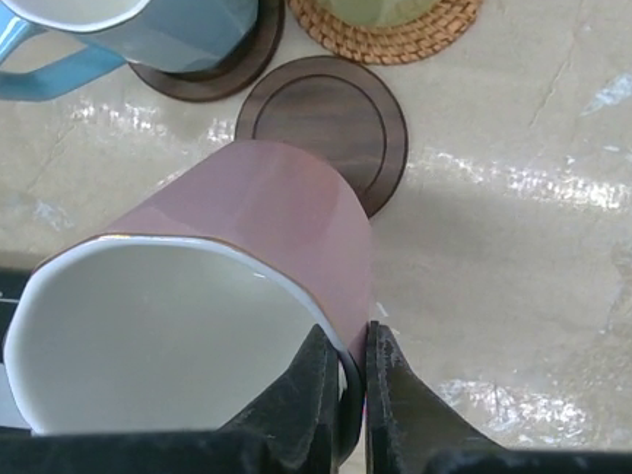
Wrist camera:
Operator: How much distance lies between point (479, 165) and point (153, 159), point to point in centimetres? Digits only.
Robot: 17.4
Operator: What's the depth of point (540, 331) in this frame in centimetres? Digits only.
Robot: 29.1
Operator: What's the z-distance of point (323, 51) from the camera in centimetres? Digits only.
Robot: 30.0
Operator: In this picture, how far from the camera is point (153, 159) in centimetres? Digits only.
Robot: 32.1
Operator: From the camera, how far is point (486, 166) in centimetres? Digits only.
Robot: 29.1
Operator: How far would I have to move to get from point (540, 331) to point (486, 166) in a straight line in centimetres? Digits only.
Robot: 9.1
